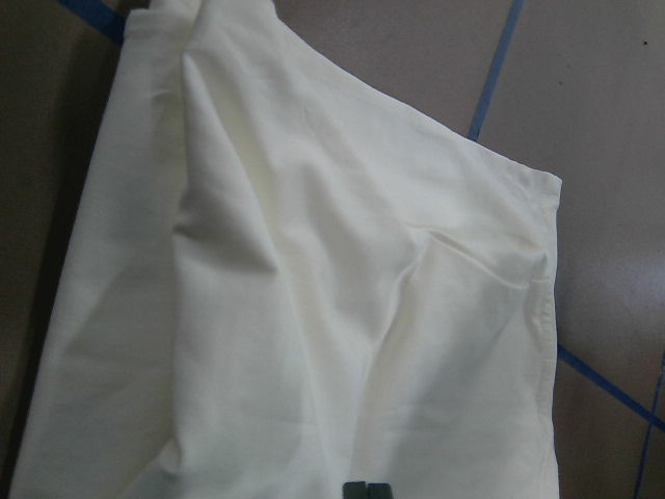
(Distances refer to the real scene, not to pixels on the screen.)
The Euclidean distance from the spot at 32,151 to the spot at 383,56 measures 0.177 m.
The distance from the camera to the spot at 264,436 is 0.165 m.
Comparing the spot at 396,360 and the spot at 32,151, the smaller distance from the camera belongs to the spot at 32,151.
The segment joining the spot at 250,261 and the spot at 396,360 has a length of 0.116 m.
From where the picture was taken, the spot at 383,56 is about 0.262 m away.
In the depth comparison of the spot at 563,31 and the spot at 289,203, the closer one is the spot at 289,203.
The spot at 250,261 sits 0.174 m from the camera.
Between the spot at 563,31 and the spot at 264,436, the distance is 0.378 m.
